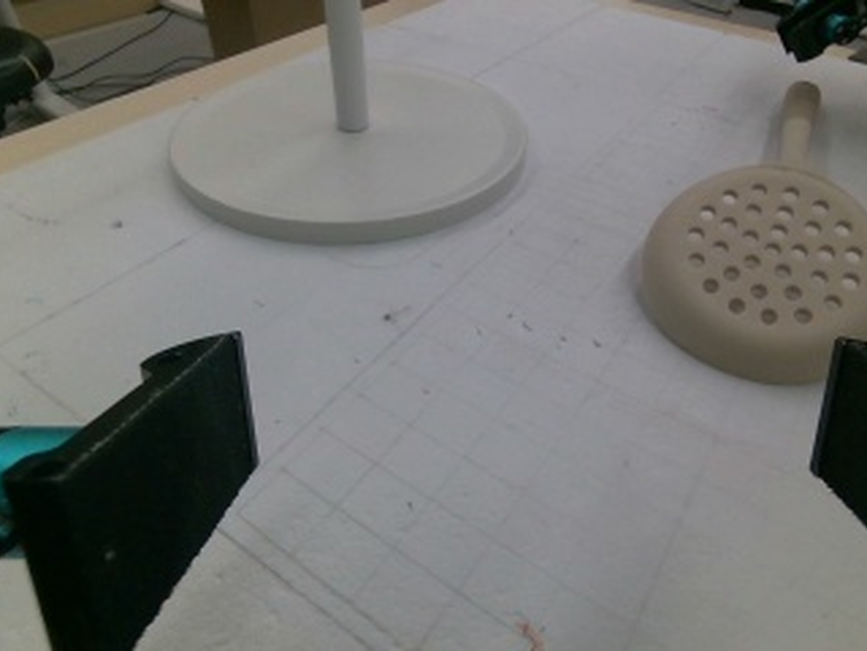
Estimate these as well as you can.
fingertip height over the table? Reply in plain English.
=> The drop is 0.092 metres.
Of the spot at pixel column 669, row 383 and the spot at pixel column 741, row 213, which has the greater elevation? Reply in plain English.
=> It's the spot at pixel column 741, row 213.
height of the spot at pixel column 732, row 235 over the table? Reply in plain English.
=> It's 0.035 metres up.
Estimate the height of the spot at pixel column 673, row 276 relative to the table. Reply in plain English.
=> It's 0.024 metres up.
